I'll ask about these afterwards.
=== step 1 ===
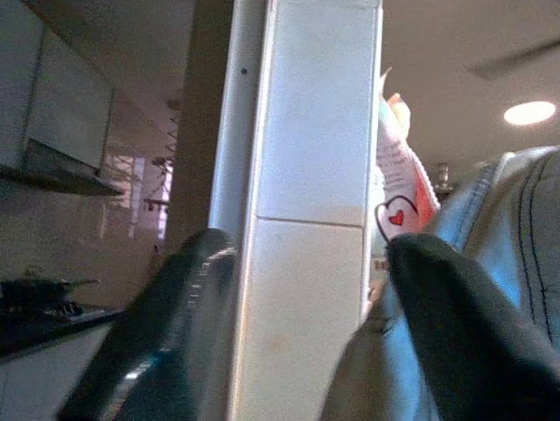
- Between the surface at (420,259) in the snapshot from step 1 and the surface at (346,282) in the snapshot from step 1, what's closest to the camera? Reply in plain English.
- The surface at (420,259) in the snapshot from step 1, it seems.
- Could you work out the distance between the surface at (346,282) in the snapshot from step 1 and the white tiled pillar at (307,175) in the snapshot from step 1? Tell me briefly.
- roughly 5.4 inches
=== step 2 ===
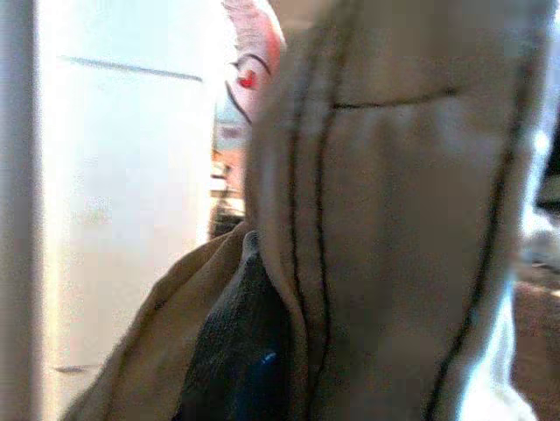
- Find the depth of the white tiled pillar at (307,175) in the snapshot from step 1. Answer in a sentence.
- I'd estimate 17.4 inches.
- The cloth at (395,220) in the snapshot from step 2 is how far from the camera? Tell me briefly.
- Roughly 2.5 inches from the viewpoint.
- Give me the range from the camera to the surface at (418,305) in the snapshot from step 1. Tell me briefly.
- Somewhere near 3.3 inches.
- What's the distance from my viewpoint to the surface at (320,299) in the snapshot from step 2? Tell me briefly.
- 2.7 inches, roughly.
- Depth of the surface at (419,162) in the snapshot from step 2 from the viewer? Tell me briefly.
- Maybe 2.5 inches.
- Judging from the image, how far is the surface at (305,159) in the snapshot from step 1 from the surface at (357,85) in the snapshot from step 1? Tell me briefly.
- Just about 4.9 inches.
